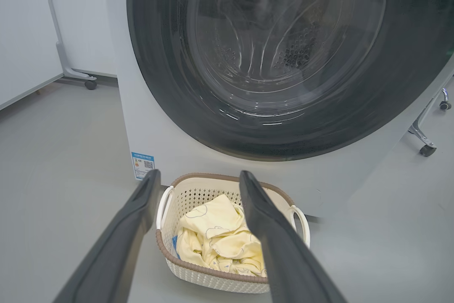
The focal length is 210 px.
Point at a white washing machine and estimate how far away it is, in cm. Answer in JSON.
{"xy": [280, 89], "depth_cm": 40.7}
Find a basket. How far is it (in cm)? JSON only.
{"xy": [196, 187], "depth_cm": 51.7}
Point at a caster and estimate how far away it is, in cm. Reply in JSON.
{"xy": [90, 83], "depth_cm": 113.4}
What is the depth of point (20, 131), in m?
0.814
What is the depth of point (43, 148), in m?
0.743
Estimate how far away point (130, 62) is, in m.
0.396
